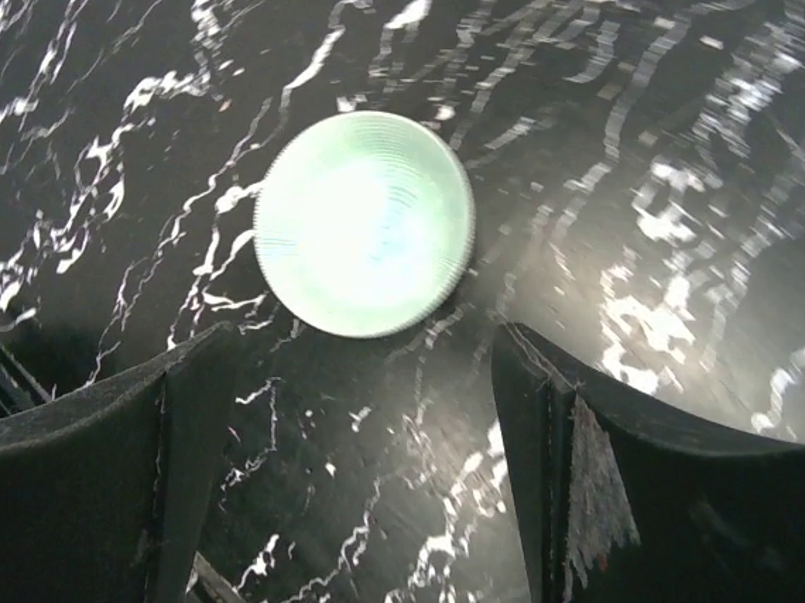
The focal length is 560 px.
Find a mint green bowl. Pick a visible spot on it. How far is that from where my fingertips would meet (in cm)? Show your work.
Where the fingertips would meet: pixel (366, 331), depth ≈ 14.9 cm
Mint green bowl: pixel (365, 206), depth ≈ 30.7 cm
Ahead = object depth - fingertip depth = 30.7 - 14.9 = 15.8 cm
Right of the fingertips ≈ -0.9 cm
Down from the fingertips ≈ -5.1 cm
Distance = √(ahead² + right² + down²) = √(15.8² + (-0.9)² + (-5.1)²) = 16.6 cm
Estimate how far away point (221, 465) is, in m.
0.339
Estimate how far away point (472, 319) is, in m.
0.310
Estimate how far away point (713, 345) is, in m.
0.278
